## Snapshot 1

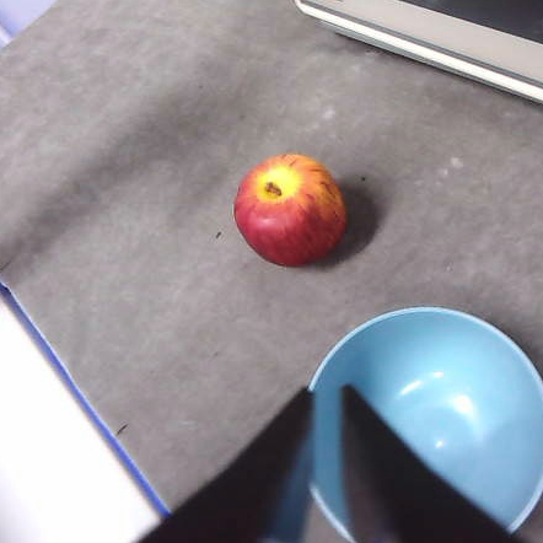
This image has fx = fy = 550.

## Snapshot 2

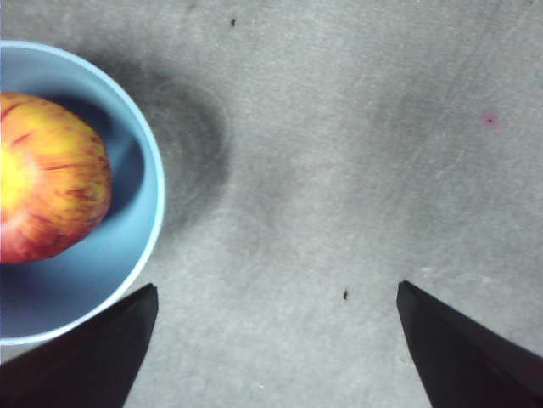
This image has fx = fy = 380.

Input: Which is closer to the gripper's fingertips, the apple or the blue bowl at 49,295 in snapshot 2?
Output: the apple
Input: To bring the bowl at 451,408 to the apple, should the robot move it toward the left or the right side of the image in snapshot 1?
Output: left
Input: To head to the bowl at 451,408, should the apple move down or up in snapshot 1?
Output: down
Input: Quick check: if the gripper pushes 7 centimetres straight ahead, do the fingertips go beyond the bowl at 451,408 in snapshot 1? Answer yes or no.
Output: no
